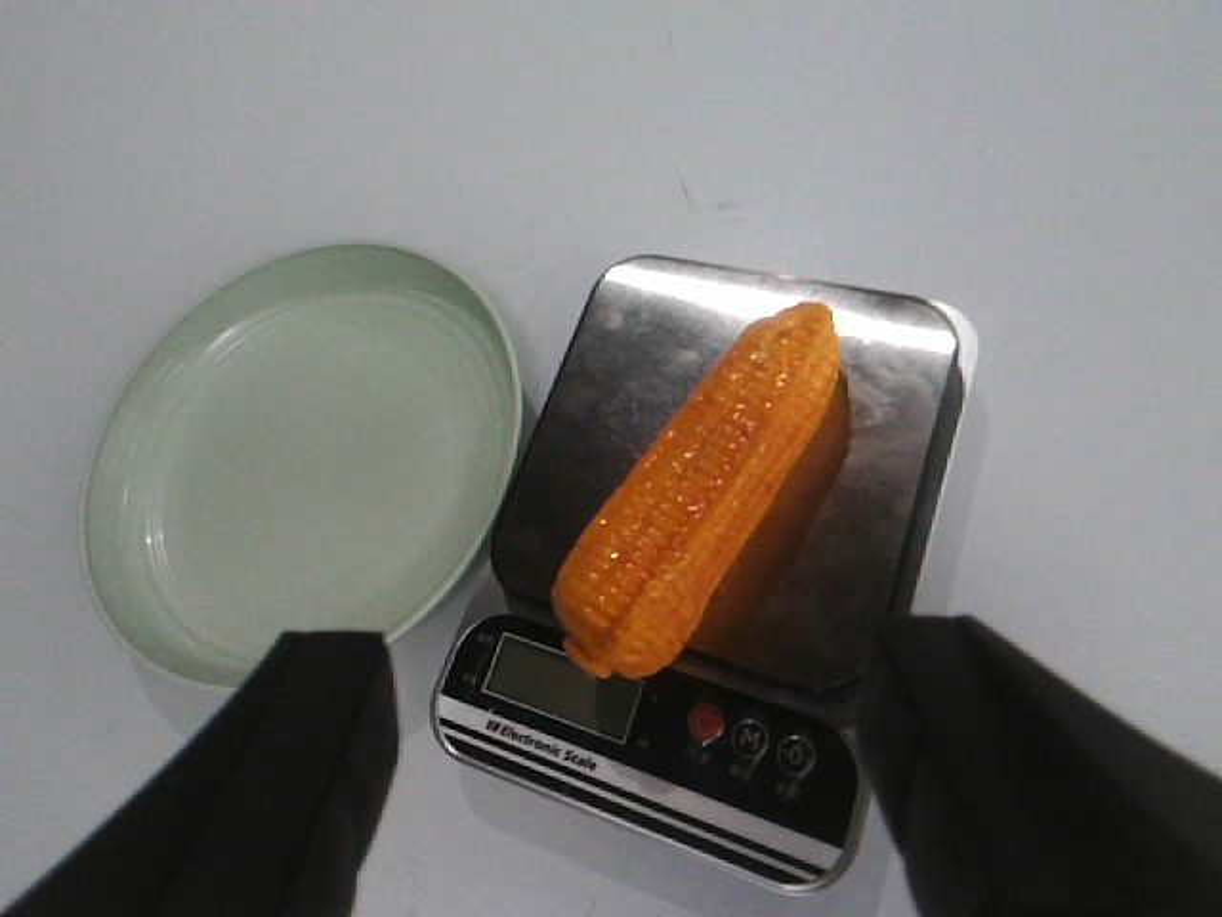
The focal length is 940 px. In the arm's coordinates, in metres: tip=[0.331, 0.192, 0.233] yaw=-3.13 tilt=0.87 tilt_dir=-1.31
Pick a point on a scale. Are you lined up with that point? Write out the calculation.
Scale: pixel (722, 755)
Going straight down, the gripper lands at: (813, 824)
Gap right in the picture ≈ -0.026 m
Gap up in the picture ≈ 0.020 m
Picture right, in the arm's axes = (cos(yaw), sin(yaw)) = (cos(-3.13), sin(-3.13)) = (-1.000, -0.012)
Picture up, in the arm's axes = (-sin(yaw), cos(yaw)) = (0.012, -1.000)
Move = gap right × picture right + gap up × picture up = -0.026 × (-1.000, -0.012) + 0.020 × (0.012, -1.000) = (0.026, -0.020) m
New position = tip + move = (0.331, 0.192) + (0.026, -0.020) = (0.357, 0.172) m
Distance to move = √(0.026² + (-0.020)²) = 0.033 m
Lined up (within 0.02 m)? 0.033 ≥ 0.02, so no
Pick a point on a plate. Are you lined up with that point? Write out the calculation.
Plate: pixel (302, 463)
Going straight down, the gripper lands at: (813, 824)
Gap right in the picture ≈ -0.198 m
Gap up in the picture ≈ 0.150 m
Picture right, in the arm's axes = (cos(yaw), sin(yaw)) = (cos(-3.13), sin(-3.13)) = (-1.000, -0.012)
Picture up, in the arm's axes = (-sin(yaw), cos(yaw)) = (0.012, -1.000)
Move = gap right × picture right + gap up × picture up = -0.198 × (-1.000, -0.012) + 0.150 × (0.012, -1.000) = (0.200, -0.148) m
New position = tip + move = (0.331, 0.192) + (0.200, -0.148) = (0.531, 0.044) m
Distance to move = √(0.200² + (-0.148)²) = 0.249 m
Lined up (within 0.02 m)? 0.249 ≥ 0.02, so no
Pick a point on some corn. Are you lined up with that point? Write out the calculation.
Corn: pixel (646, 564)
Going straight down, the gripper lands at: (813, 824)
Gap right in the picture ≈ -0.033 m
Gap up in the picture ≈ 0.065 m
Picture right, in the arm's axes = (cos(yaw), sin(yaw)) = (cos(-3.13), sin(-3.13)) = (-1.000, -0.012)
Picture up, in the arm's axes = (-sin(yaw), cos(yaw)) = (0.012, -1.000)
Move = gap right × picture right + gap up × picture up = -0.033 × (-1.000, -0.012) + 0.065 × (0.012, -1.000) = (0.034, -0.065) m
New position = tip + move = (0.331, 0.192) + (0.034, -0.065) = (0.365, 0.127) m
Distance to move = √(0.034² + (-0.065)²) = 0.073 m
Lined up (within 0.02 m)? 0.073 ≥ 0.02, so no
